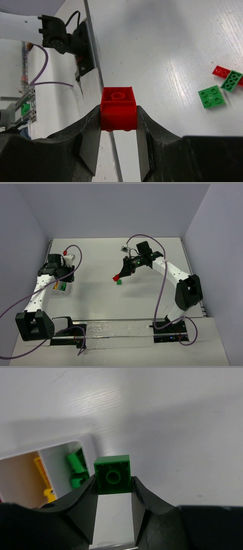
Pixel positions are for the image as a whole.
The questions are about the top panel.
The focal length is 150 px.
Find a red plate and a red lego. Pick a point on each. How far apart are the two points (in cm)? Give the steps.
Red plate: pixel (221, 71), depth ≈ 24.0 cm
Red lego: pixel (118, 108), depth ≈ 13.3 cm
Difference in the image plane ≈ 16.9 cm
Depth difference = 24.0 - 13.3 = 10.7 cm
Total distance = √(difference in the image plane² + depth difference²) = √(16.9² + 10.7²) = 20.0 cm
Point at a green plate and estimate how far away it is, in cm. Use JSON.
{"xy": [210, 96], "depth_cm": 24.6}
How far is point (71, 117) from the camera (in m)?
0.564
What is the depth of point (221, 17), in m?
0.264
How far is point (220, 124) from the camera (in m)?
0.249
